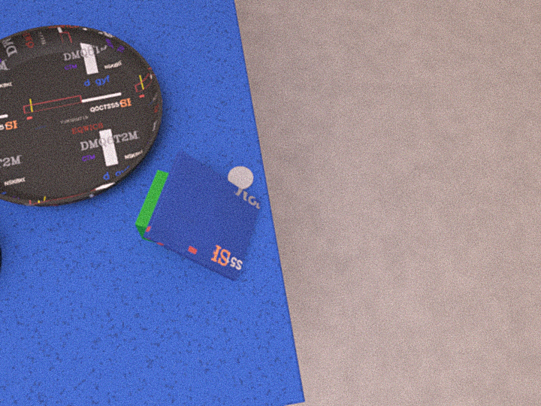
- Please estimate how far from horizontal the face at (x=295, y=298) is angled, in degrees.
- 0 deg.
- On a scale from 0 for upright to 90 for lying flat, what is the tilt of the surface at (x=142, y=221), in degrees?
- 89 deg.
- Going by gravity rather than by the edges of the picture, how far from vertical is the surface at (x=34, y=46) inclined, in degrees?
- 42 deg.
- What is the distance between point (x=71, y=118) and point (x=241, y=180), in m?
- 0.18 meters.
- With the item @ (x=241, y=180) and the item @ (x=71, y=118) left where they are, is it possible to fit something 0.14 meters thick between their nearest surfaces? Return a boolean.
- False
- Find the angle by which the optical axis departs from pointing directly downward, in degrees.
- 23 deg.
